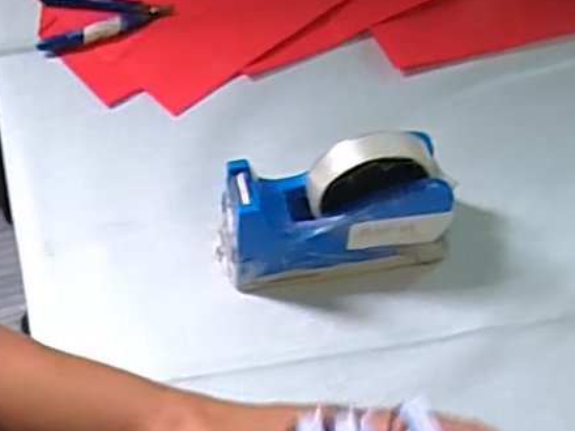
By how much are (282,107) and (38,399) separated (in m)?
0.36

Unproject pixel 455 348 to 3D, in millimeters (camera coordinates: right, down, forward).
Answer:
(117, 93, 519)

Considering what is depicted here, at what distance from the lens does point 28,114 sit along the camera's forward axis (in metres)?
0.64

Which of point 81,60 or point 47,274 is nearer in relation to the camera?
point 47,274

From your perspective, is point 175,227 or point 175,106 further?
point 175,106

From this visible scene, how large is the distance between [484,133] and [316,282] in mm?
205

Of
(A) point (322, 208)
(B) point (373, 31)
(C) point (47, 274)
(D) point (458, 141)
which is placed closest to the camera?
(A) point (322, 208)

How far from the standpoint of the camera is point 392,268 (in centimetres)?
55.1

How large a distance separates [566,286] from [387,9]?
0.31m

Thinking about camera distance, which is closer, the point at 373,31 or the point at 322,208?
the point at 322,208

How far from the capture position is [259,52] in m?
0.67

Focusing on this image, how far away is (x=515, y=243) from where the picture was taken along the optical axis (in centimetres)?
57.3

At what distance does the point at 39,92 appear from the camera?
0.66 meters

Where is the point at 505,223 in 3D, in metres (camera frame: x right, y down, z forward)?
(0.171, 0.007, 0.581)

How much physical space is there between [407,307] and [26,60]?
0.40 meters

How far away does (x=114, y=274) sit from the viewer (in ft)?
1.84

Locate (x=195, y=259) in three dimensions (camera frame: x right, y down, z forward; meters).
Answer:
(-0.068, 0.032, 0.560)

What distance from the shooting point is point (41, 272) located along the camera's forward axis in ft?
1.85

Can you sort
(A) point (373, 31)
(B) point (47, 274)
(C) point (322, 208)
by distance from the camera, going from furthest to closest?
(A) point (373, 31)
(B) point (47, 274)
(C) point (322, 208)

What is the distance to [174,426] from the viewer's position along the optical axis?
32.3cm

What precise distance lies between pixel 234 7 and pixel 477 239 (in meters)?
0.31

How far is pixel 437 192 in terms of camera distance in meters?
0.51

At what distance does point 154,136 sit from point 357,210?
0.21m
